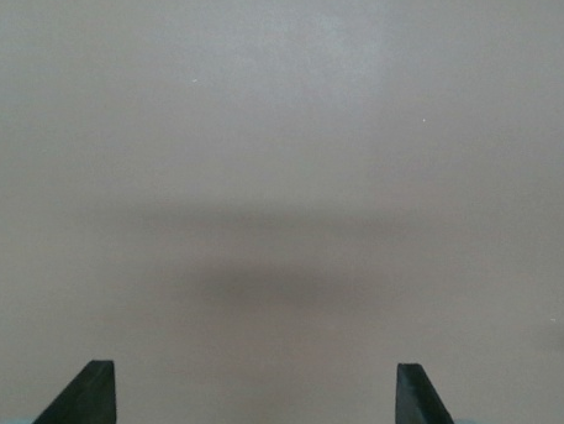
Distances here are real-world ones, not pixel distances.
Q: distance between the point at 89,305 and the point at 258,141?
approx 11.8 in
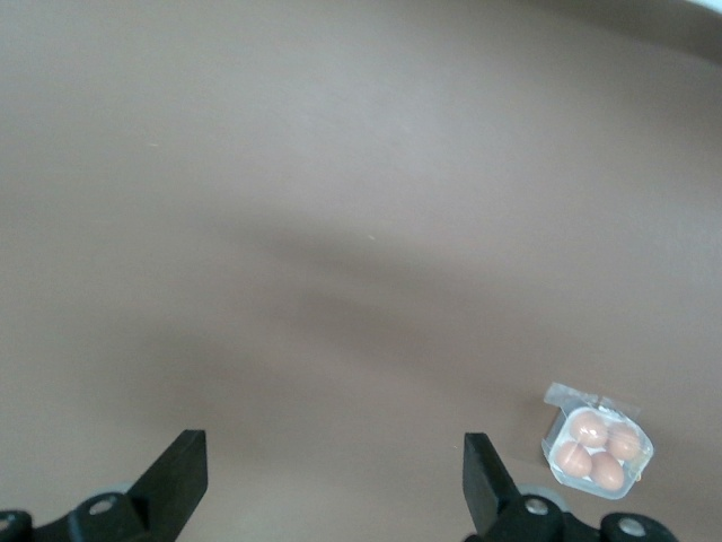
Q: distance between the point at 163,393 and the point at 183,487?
approx 19.5 in
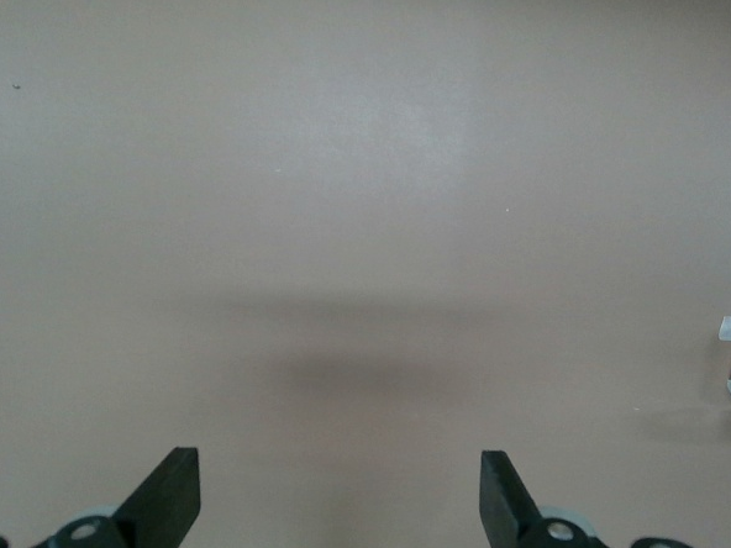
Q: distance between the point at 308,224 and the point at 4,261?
approx 14.7 in
